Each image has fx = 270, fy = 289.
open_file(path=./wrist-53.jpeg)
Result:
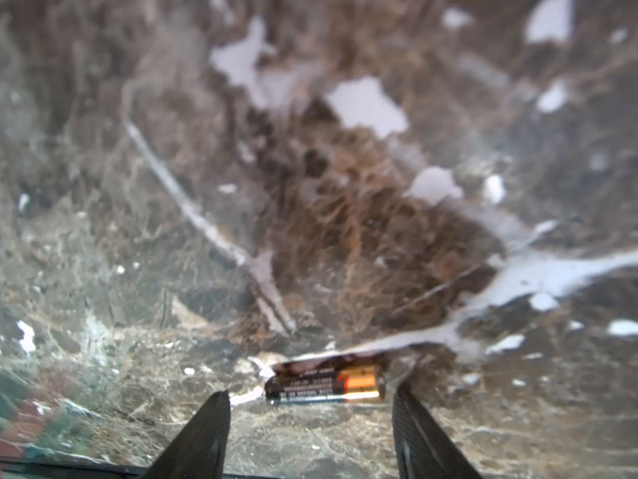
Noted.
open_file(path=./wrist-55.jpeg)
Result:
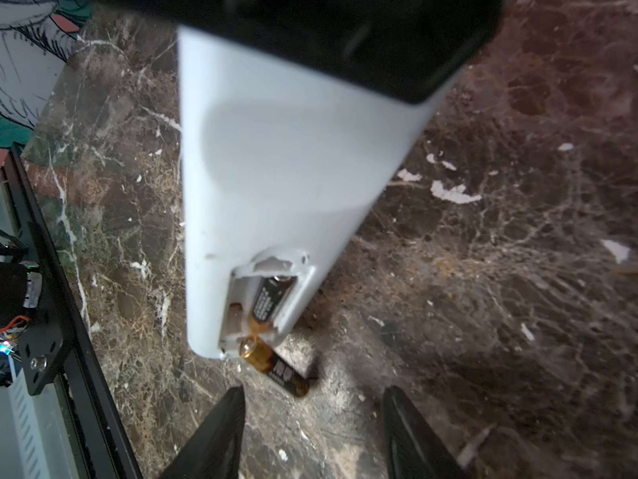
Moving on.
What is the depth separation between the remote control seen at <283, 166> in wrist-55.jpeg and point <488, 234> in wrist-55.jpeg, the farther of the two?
62 millimeters
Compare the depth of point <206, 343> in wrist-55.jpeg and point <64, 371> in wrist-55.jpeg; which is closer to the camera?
point <206, 343> in wrist-55.jpeg
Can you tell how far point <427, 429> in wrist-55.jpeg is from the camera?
71 millimeters
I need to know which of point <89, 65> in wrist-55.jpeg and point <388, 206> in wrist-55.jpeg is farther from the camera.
point <89, 65> in wrist-55.jpeg
